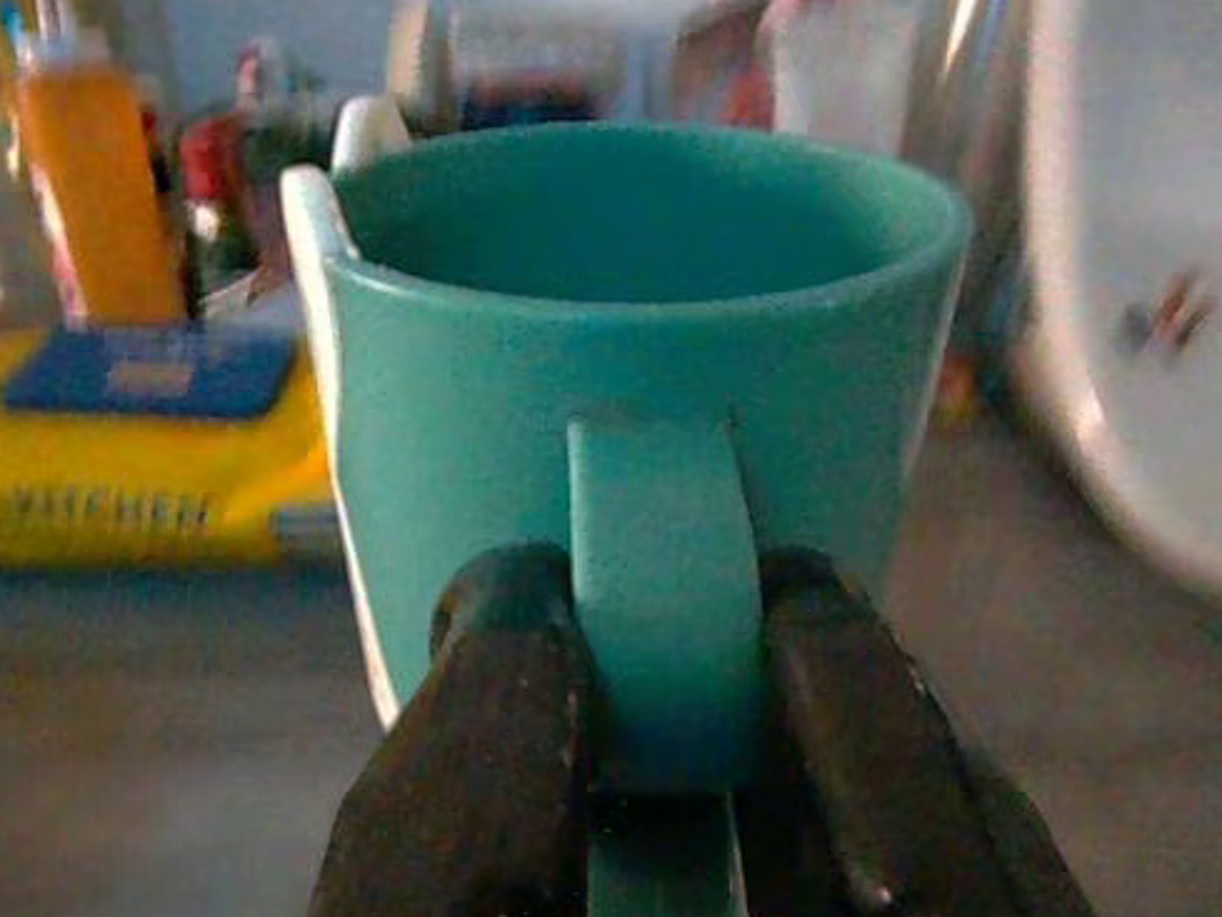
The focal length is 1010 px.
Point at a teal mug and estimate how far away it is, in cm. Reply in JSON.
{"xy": [643, 351], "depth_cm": 8.7}
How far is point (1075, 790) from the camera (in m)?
0.25
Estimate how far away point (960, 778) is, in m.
0.06
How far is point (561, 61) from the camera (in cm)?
51.6
